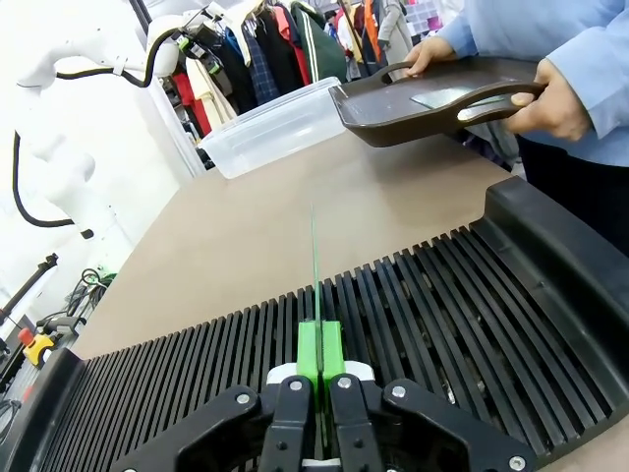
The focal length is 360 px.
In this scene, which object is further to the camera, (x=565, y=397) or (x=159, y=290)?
(x=159, y=290)

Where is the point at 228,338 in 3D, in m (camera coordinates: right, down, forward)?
(-0.066, 0.073, 0.258)

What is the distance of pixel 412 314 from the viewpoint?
0.211 metres

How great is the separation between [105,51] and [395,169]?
2.788 ft

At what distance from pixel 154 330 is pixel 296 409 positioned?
1.004 feet

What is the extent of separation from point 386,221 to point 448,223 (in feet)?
0.221

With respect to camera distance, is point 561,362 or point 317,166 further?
point 317,166

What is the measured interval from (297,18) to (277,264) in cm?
171.9

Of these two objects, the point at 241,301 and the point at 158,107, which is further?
the point at 158,107

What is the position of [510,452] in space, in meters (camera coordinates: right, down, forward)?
(0.046, 0.049, 0.064)

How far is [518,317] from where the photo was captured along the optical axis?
6.61 inches

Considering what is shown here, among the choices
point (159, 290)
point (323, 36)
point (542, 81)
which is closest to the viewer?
point (542, 81)

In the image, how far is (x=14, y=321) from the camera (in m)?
0.791

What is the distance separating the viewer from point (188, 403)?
21.2cm

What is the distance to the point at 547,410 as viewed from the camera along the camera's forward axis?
11.9cm

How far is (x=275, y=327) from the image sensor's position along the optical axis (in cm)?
24.9

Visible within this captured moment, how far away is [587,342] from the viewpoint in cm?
13.2

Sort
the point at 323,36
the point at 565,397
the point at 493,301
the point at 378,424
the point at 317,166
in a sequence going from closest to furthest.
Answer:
the point at 378,424, the point at 565,397, the point at 493,301, the point at 317,166, the point at 323,36

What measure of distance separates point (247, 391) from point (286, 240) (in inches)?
12.10

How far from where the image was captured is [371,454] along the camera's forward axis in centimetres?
7.2

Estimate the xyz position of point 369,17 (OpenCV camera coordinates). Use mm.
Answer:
(496, -2073, 2762)

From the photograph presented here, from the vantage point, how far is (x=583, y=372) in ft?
0.407

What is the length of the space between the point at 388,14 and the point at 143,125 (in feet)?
7.323
